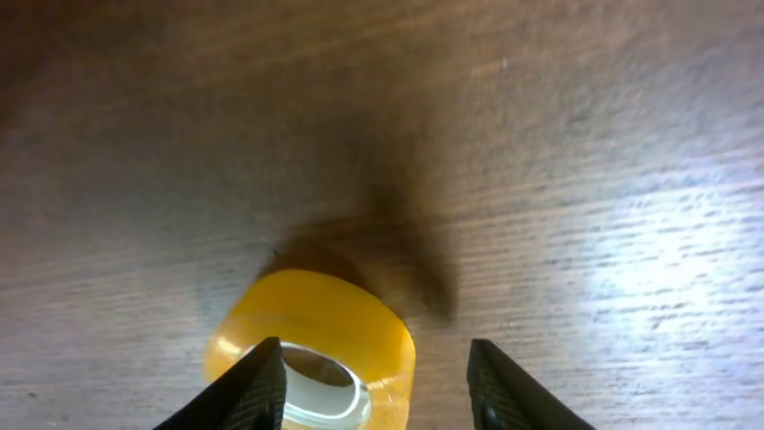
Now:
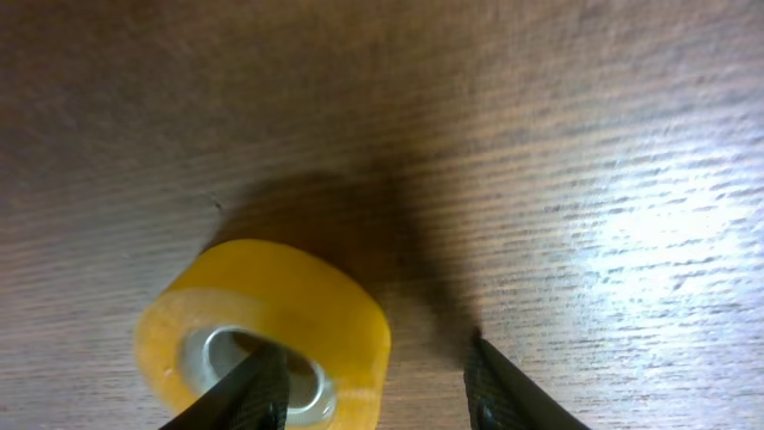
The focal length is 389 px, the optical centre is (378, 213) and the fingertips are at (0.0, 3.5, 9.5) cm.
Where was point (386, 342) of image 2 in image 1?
[412, 356]
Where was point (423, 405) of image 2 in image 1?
[440, 423]
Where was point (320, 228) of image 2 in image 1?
[358, 270]
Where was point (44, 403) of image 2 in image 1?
[102, 414]
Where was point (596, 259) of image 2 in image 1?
[587, 303]
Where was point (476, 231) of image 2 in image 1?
[488, 277]
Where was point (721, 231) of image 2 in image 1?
[688, 283]
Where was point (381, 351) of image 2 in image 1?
[407, 363]
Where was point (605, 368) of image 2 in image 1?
[597, 394]
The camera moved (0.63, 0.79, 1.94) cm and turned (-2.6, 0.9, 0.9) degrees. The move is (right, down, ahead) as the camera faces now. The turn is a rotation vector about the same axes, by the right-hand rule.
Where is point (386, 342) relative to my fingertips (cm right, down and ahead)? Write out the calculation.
In image 1: (412, 356)
Lens distortion: small
Corrected for the turn = (412, 356) rotated by (2.6, -0.9, -0.9) degrees = (407, 336)
Shift in x = 407 - 386 = 21 px
Pixels from centre = 407 - 378 = 29 px
Depth = (focal length * move right - pixels from centre * move ahead) / shift = (389 * 0.63 - 29 * 1.94) / 21 = (245.07 - 56.26) / 21 = 188.81 / 21 = 9.0 cm
Right of the camera = (x - centre x) * depth / focal length = (386 - 378) * 9.0 / 389 = 0.2 cm
Down from the camera = (y - centre y) * depth / focal length = (342 - 213) * 9.0 / 389 = 3.0 cm
Offset = (right, down, depth) - fingertips = (0.2, 3.0, 9.0) - (0.0, 3.5, 9.5) = (0.2, -0.5, -0.5) cm
Would the fingertips close on that exact spot? yes
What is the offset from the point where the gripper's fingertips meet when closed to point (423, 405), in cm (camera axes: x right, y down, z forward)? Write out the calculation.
In image 1: (440, 423)
Lens distortion: small
Corrected for the turn = (440, 423) rotated by (2.6, -0.9, -0.9) degrees = (435, 399)
Shift in x = 435 - 423 = 12 px
Pixels from centre = 435 - 378 = 57 px
Depth = (focal length * move right - pixels from centre * move ahead) / shift = (389 * 0.63 - 57 * 1.94) / 12 = (245.07 - 110.58) / 12 = 134.49 / 12 = 11.2 cm
Right of the camera = (x - centre x) * depth / focal length = (423 - 378) * 11.2 / 389 = 1.3 cm
Down from the camera = (y - centre y) * depth / focal length = (405 - 213) * 11.2 / 389 = 5.5 cm
Offset = (right, down, depth) - fingertips = (1.3, 5.5, 11.2) - (0.0, 3.5, 9.5) = (1.3, 2.0, 1.7) cm
Would the fingertips close on that exact spot? no
